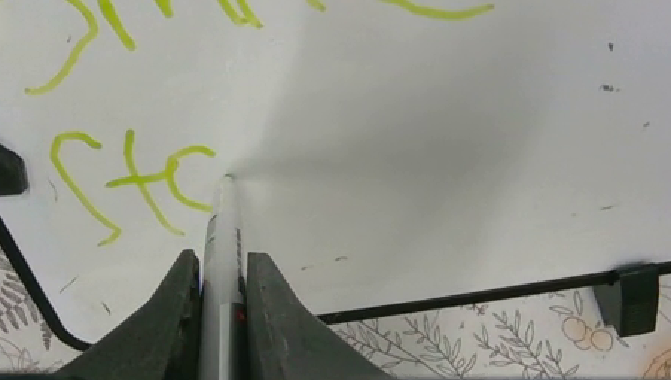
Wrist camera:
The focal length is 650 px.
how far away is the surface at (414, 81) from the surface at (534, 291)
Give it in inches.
About 4.1 inches.
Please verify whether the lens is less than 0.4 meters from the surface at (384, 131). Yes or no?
yes
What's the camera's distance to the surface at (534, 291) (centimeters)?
26.4 centimeters, roughly.
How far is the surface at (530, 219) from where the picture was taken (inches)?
Estimated at 9.7 inches.
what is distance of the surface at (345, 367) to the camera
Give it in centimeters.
Its depth is about 8.4 centimeters.
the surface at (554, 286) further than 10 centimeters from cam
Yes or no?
yes
